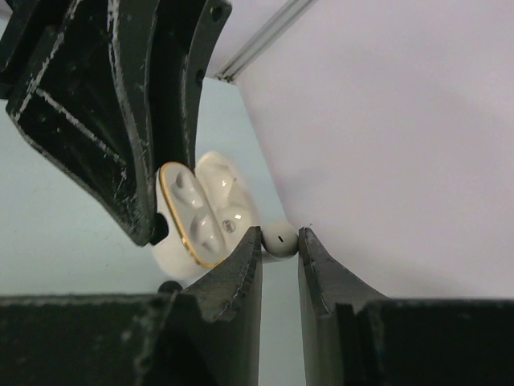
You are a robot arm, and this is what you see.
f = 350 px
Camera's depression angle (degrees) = 39
